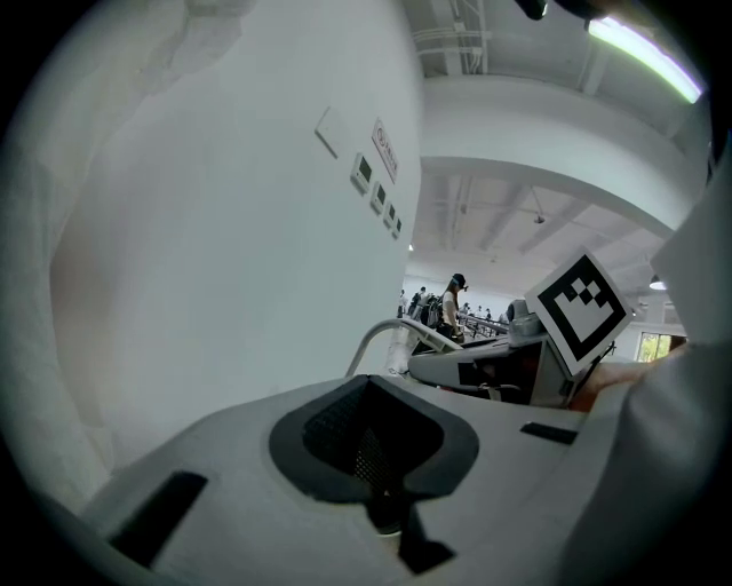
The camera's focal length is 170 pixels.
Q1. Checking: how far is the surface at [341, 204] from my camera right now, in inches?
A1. Around 15.4 in.

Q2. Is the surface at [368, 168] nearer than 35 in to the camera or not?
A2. Yes.

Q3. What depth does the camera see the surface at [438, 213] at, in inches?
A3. Around 151.6 in.

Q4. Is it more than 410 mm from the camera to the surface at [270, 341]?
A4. No.

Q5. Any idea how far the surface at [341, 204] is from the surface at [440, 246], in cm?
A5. Around 554.4 cm.

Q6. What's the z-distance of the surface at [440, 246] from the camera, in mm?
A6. Around 5201 mm.

